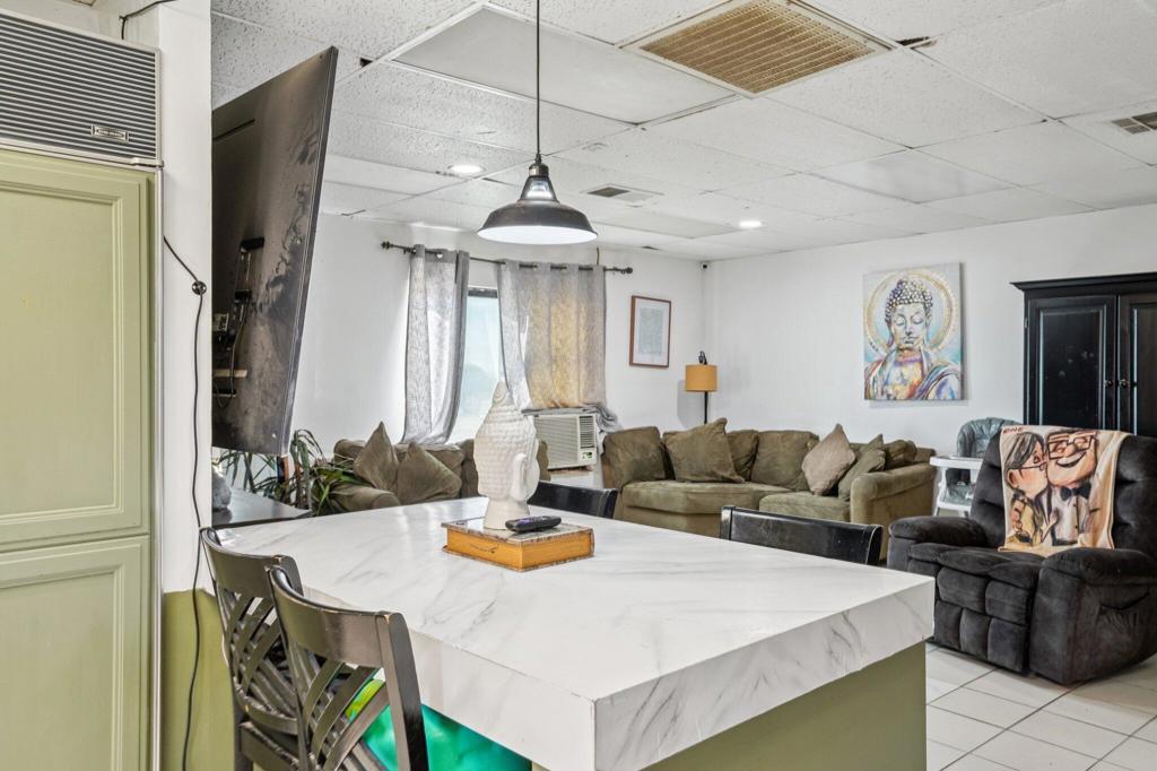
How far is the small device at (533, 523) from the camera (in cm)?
196.8
